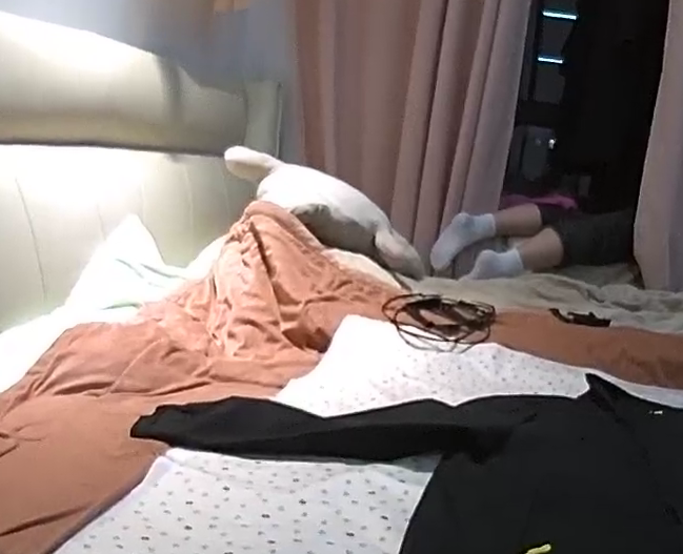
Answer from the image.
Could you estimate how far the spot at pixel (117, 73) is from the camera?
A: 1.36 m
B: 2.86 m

A

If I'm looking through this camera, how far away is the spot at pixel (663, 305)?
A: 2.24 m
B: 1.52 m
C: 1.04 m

B

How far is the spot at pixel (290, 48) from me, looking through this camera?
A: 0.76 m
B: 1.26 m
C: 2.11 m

C

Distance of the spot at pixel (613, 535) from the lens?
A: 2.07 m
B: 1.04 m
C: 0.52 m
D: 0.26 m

C

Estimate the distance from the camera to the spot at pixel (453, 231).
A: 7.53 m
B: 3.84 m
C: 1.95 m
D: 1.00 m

C

